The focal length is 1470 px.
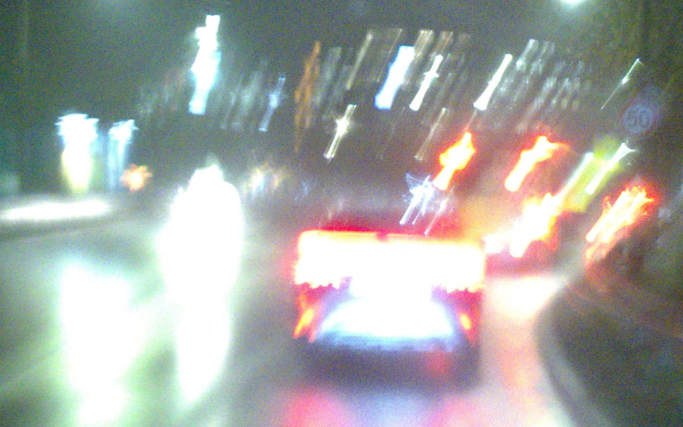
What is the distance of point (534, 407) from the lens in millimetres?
11701

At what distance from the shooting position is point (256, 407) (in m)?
10.9

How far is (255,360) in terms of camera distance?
1223 cm

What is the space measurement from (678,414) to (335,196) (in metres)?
3.69

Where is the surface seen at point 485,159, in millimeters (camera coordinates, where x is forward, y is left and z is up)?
(36730, -3605, 1340)

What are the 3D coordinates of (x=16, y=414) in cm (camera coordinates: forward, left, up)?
(1039, 231, -142)

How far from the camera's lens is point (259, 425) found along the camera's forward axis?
10170 mm

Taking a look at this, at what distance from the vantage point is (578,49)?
1024 inches

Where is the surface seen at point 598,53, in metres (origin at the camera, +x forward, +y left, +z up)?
(26.03, -4.54, 2.81)

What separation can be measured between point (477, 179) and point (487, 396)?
24759mm

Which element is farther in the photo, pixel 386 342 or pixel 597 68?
pixel 597 68

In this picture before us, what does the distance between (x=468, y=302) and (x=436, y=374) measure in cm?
67

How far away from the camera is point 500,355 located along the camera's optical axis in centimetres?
1242

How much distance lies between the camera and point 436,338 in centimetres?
1238

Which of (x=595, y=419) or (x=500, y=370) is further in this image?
(x=500, y=370)

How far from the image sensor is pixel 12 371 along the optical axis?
1224cm

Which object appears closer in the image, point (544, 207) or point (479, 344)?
point (479, 344)

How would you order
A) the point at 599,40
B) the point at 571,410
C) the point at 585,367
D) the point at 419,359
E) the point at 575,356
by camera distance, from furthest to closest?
1. the point at 599,40
2. the point at 575,356
3. the point at 585,367
4. the point at 419,359
5. the point at 571,410

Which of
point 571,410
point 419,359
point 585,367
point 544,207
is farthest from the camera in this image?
point 544,207

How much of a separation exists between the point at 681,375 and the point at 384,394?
2.51 metres

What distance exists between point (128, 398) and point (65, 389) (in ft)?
2.29

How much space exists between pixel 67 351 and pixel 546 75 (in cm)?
976

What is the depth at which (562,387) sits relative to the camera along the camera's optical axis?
12.3 metres
